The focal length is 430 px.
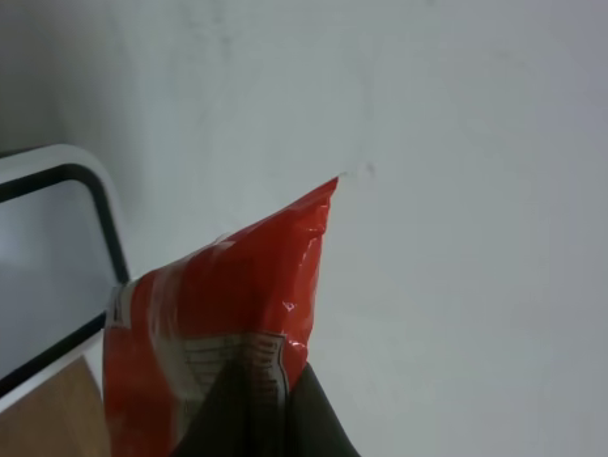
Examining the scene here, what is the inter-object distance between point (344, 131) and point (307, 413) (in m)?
0.15

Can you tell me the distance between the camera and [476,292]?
22.2 cm

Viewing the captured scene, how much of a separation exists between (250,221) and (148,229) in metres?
0.06

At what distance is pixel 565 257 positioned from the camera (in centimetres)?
20.6

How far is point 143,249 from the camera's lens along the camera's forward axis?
241 mm

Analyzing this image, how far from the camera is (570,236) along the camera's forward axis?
0.20 metres

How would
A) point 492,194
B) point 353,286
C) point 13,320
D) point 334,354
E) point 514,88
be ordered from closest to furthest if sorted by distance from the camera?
point 13,320 → point 514,88 → point 492,194 → point 353,286 → point 334,354

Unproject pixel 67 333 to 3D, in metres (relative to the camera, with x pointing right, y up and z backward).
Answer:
(-0.100, -0.044, -0.171)

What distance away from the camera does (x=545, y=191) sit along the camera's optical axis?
0.636ft

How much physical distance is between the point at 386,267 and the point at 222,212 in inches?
3.53

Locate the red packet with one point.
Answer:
(217, 322)

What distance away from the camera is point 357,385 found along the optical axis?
10.38 inches

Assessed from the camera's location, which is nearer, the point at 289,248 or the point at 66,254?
the point at 289,248

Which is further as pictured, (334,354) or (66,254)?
(334,354)

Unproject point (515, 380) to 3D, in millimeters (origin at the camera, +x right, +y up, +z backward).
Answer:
(115, -83, -242)

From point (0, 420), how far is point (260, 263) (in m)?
0.23

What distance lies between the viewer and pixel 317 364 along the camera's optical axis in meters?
0.26

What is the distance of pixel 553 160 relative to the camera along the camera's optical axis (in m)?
0.19
